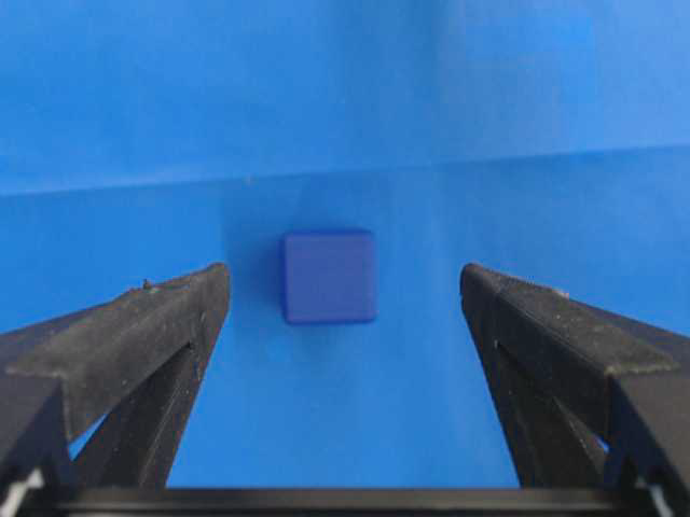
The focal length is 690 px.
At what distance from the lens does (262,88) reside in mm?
324

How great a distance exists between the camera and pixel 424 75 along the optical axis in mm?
326

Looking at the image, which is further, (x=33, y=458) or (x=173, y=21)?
(x=173, y=21)

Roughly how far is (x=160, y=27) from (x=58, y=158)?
7.8 cm

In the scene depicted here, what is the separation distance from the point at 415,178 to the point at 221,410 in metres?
0.15

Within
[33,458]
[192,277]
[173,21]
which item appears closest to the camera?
[33,458]

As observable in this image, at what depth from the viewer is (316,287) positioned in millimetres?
291

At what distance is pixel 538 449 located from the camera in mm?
125

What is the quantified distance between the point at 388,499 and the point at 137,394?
72 mm

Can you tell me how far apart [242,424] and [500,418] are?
217 mm

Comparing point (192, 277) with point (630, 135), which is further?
point (630, 135)

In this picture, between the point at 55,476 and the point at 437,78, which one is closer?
the point at 55,476

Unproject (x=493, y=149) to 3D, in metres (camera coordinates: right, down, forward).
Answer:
(0.077, -0.050, 0.329)

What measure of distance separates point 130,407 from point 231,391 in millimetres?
202

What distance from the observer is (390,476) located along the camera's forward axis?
33.7 cm

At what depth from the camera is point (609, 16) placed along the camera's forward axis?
326 millimetres

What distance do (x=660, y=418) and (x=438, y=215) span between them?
0.25m

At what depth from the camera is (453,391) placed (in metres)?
0.34

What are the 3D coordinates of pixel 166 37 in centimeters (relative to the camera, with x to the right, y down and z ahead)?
(-7.8, -10.1, 32.1)

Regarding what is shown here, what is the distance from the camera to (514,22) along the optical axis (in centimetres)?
32.5

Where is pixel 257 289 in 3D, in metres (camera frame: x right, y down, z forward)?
(-0.036, 0.017, 0.330)

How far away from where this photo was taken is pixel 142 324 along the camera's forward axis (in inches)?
4.57

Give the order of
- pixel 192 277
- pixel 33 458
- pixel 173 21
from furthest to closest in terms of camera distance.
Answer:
pixel 173 21, pixel 192 277, pixel 33 458
